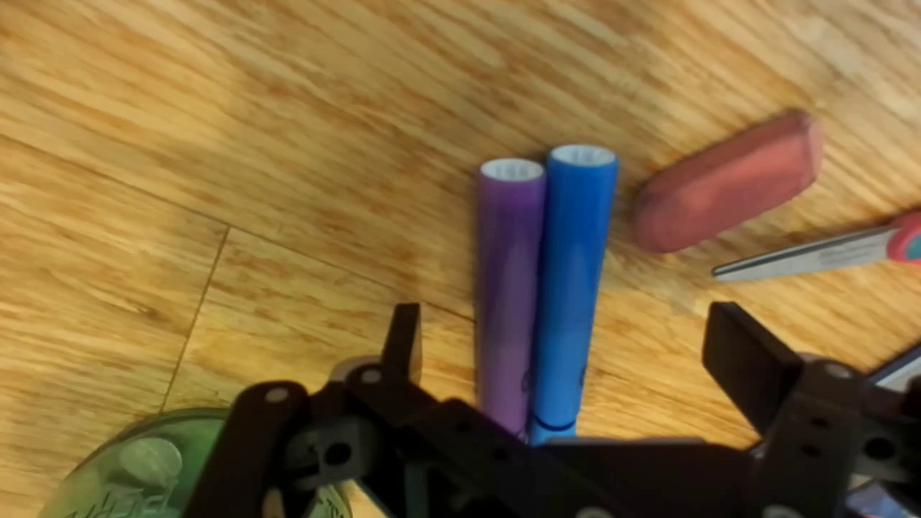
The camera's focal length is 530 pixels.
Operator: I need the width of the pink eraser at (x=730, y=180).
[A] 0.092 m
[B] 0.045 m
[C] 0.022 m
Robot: [C] 0.022 m
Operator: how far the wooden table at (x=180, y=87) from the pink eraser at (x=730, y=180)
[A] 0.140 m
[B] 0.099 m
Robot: [A] 0.140 m
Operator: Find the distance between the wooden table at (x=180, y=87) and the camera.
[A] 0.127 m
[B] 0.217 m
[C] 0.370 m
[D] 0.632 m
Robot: [A] 0.127 m
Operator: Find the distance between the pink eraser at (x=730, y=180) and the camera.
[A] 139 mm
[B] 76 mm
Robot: [A] 139 mm
